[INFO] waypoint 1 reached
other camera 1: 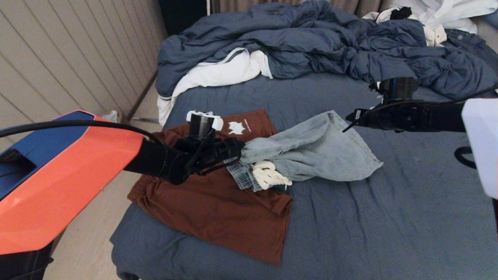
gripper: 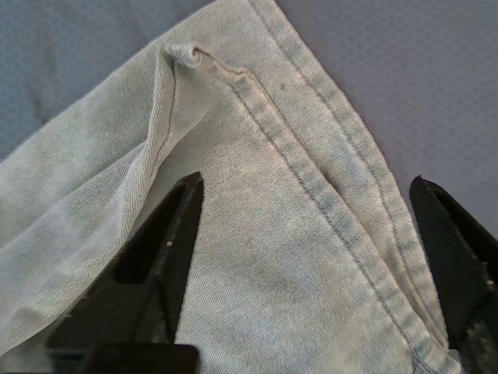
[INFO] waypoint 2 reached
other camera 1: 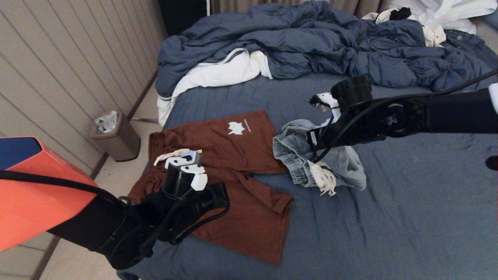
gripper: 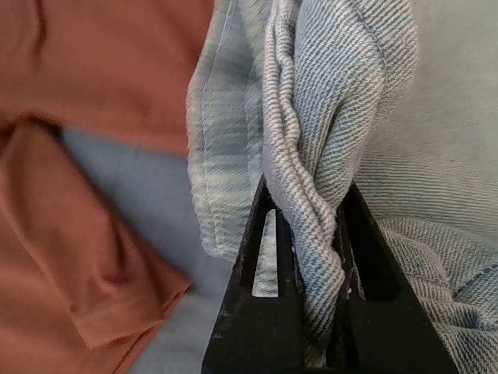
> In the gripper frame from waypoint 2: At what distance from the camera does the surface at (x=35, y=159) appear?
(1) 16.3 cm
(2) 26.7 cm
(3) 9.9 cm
2
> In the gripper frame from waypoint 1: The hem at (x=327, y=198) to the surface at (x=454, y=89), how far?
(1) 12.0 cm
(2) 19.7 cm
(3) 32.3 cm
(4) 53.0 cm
1
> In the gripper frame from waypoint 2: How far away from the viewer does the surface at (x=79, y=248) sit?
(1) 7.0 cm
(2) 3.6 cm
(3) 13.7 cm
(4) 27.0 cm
4
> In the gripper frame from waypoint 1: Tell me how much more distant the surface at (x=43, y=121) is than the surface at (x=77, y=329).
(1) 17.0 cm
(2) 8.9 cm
1
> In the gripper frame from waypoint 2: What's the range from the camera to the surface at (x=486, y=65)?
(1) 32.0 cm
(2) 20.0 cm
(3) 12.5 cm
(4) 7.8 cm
2
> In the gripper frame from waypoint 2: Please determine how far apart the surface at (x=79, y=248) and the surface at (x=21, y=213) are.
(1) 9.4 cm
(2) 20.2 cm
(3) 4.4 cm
3
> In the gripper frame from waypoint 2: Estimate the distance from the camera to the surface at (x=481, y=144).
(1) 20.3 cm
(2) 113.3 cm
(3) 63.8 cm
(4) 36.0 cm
1
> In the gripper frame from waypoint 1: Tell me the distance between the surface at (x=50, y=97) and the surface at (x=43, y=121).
1.7 cm
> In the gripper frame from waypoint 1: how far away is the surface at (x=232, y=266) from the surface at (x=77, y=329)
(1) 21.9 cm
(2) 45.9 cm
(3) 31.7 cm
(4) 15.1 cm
4
